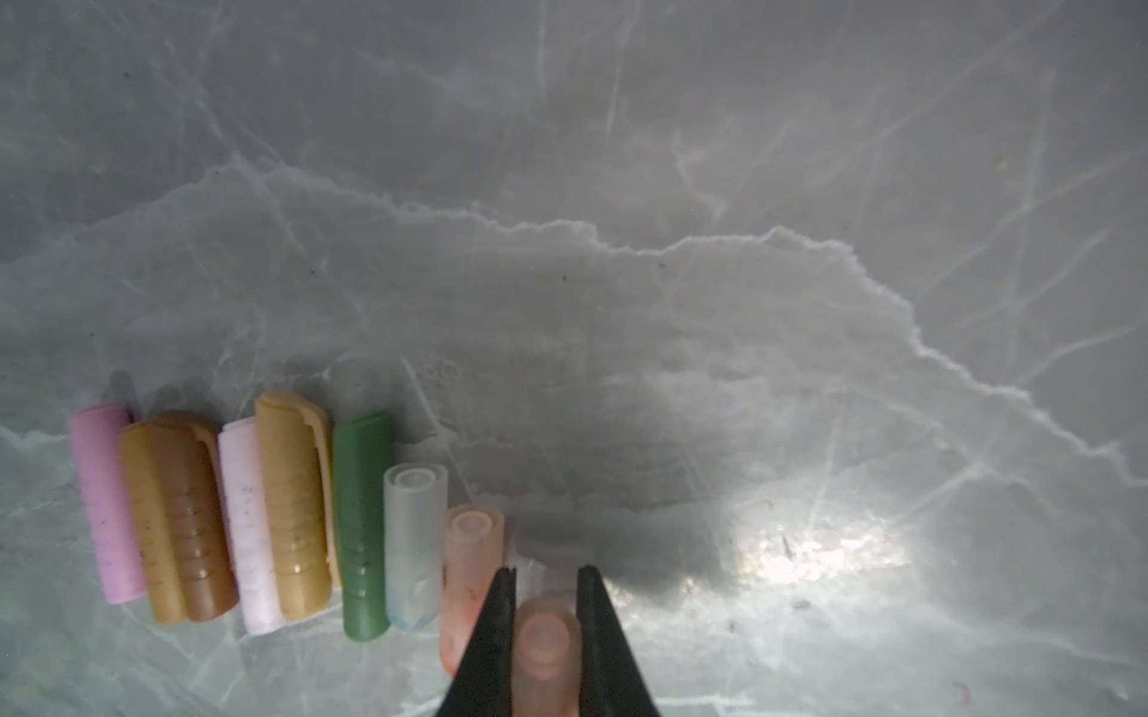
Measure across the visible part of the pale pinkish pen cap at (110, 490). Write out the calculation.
True span ≈ 5.8 cm
Edges: (95, 406), (131, 599)
Apparent span = √((131 − 95)² + (599 − 406)²) = 196 px
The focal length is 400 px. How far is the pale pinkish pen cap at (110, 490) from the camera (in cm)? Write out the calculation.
Depth = focal length × true span ÷ apparent span = 400 × 5.8 ÷ 196 = 11.8 cm
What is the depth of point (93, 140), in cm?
11.3
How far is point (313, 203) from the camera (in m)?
0.103
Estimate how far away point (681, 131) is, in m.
0.083
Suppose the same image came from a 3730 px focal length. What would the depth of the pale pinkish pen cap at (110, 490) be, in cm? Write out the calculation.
Depth = focal length × true span ÷ apparent span = 3730 × 5.8 ÷ 196 = 110.4 cm
